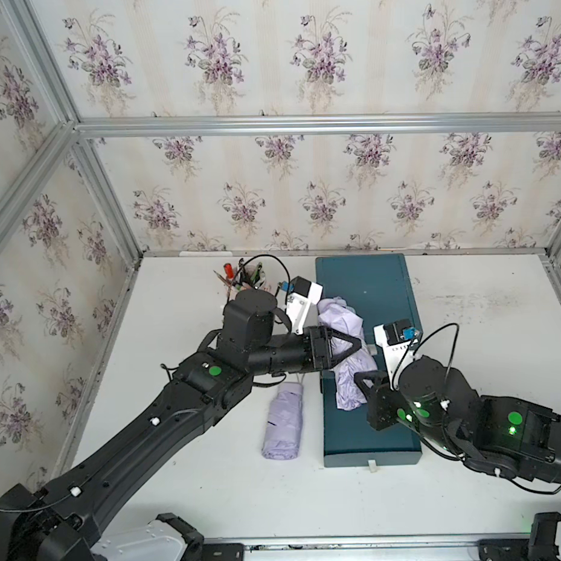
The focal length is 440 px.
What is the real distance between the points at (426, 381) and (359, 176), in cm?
72.2
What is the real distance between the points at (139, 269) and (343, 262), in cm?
62.4
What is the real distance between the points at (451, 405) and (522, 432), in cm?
8.7
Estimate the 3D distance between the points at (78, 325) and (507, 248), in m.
1.14
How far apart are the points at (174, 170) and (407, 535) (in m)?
0.94
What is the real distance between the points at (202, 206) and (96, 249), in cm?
27.9
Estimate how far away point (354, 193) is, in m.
1.14
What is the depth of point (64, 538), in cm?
38.7
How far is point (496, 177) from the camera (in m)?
1.11
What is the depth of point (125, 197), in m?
1.12
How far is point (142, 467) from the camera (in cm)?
46.5
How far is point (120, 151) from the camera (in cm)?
102.5
